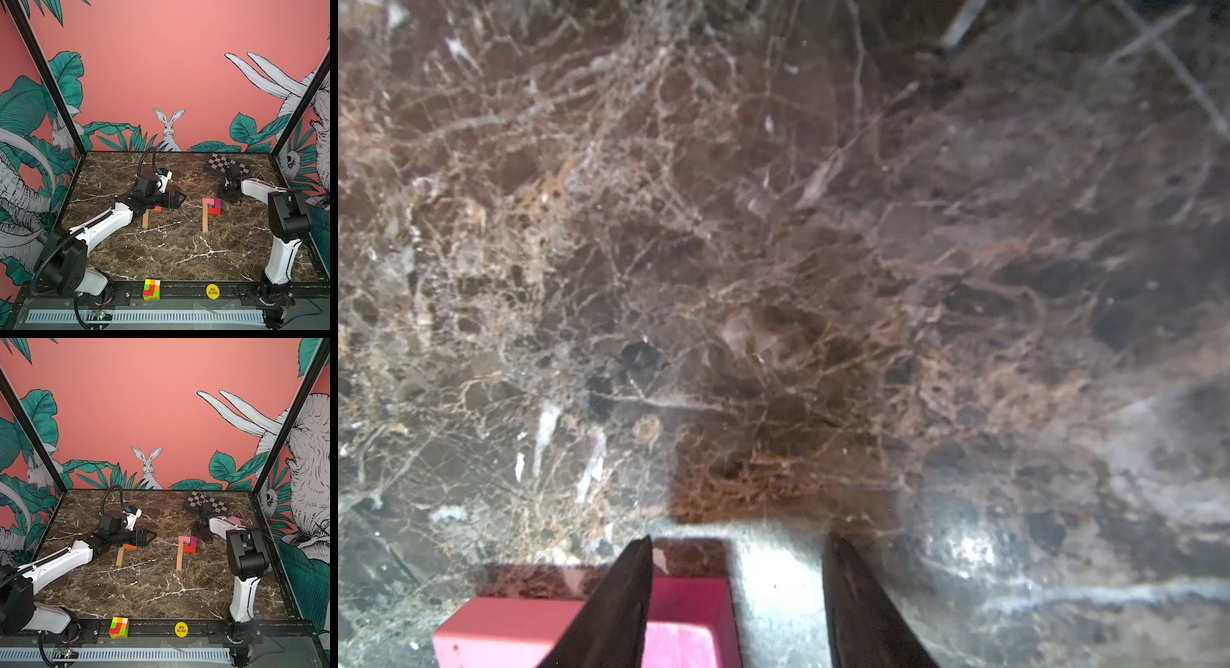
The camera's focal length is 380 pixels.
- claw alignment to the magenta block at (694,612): left 1.0 cm, down 1.3 cm
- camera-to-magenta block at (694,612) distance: 9.7 cm
